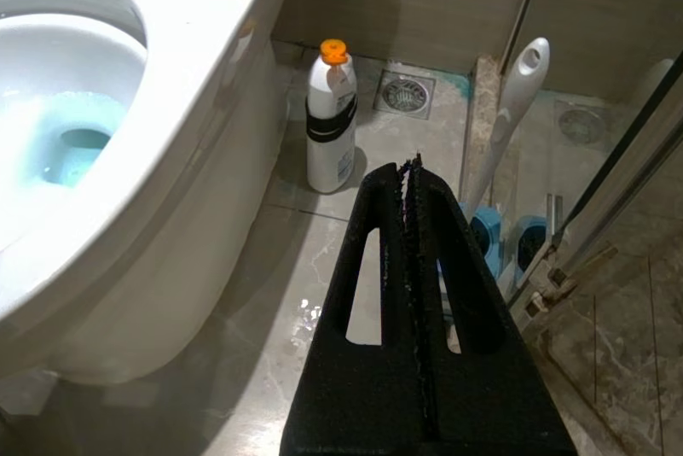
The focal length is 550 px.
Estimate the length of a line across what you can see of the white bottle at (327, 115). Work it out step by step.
Real span ≈ 6.8 cm
Opposite edges: (306, 115), (354, 117)
Apparent span = √((354 - 306)² + (117 - 115)²) = 48 px
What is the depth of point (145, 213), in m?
0.414
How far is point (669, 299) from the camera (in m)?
0.786
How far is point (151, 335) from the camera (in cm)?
64.4
